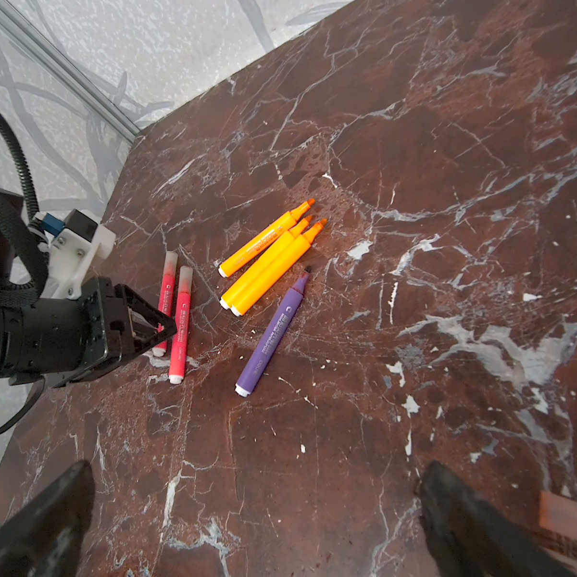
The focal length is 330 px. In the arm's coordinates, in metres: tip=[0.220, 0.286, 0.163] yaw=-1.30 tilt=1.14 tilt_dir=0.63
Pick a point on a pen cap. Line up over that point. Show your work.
Pen cap: pixel (186, 273)
Where the gripper would land: (399, 490)
Error right in the picture ≈ -0.195 m
Error up in the picture ≈ 0.220 m
Picture right, in the arm's axes = (cos(yaw), sin(yaw)) = (cos(-1.30), sin(-1.30)) = (0.267, -0.964)
Picture up, in the arm's axes = (-sin(yaw), cos(yaw)) = (0.964, 0.267)
Move = error right * picture right + error up * picture up = -0.195 * (0.267, -0.964) + 0.220 * (0.964, 0.267) = (0.160, 0.247) m
New position = tip + move = (0.220, 0.286) + (0.160, 0.247) = (0.380, 0.533) m
Distance to move = sqrt(0.160^2 + 0.247^2) = 0.294 m
Lined up to begin with (within 0.02 m)? 0.294 >= 0.02, so no
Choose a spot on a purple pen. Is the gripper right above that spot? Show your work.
Purple pen: pixel (288, 305)
Where the gripper would land: (399, 490)
Error right in the picture ≈ -0.059 m
Error up in the picture ≈ 0.134 m
Picture right, in the arm's axes = (cos(yaw), sin(yaw)) = (cos(-1.30), sin(-1.30)) = (0.267, -0.964)
Picture up, in the arm's axes = (-sin(yaw), cos(yaw)) = (0.964, 0.267)
Move = error right * picture right + error up * picture up = -0.059 * (0.267, -0.964) + 0.134 * (0.964, 0.267) = (0.113, 0.093) m
New position = tip + move = (0.220, 0.286) + (0.113, 0.093) = (0.333, 0.379) m
Distance to move = sqrt(0.113^2 + 0.093^2) = 0.146 m
Lined up (within 0.02 m)? 0.146 >= 0.02, so no
